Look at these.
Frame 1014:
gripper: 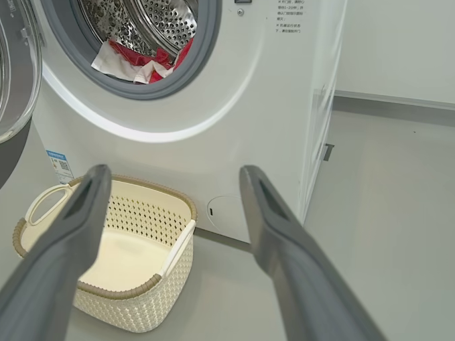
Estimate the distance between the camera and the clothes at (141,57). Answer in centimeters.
The photo places the clothes at (141,57) at a depth of 62.4 cm.

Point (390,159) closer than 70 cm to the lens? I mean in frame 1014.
No

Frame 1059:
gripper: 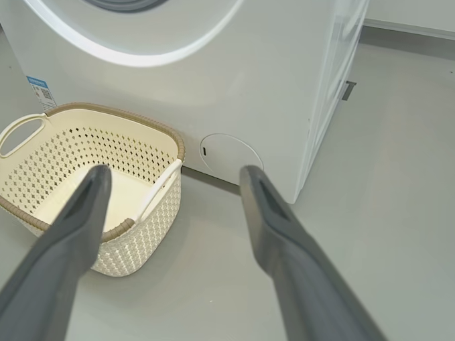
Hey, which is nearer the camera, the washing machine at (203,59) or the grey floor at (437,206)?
Of the washing machine at (203,59) and the grey floor at (437,206), the lower depth value goes to the washing machine.

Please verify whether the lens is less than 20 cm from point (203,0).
No

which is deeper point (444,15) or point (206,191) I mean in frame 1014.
Of point (444,15) and point (206,191), the one with the larger depth is point (444,15).

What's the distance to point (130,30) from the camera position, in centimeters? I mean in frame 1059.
The range from the camera to point (130,30) is 46.7 cm.

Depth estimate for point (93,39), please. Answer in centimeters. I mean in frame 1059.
The distance from the camera to point (93,39) comes out to 50.6 cm.

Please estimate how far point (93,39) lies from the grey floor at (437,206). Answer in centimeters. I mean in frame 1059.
A straight line from point (93,39) to the grey floor at (437,206) would be 62.9 cm long.

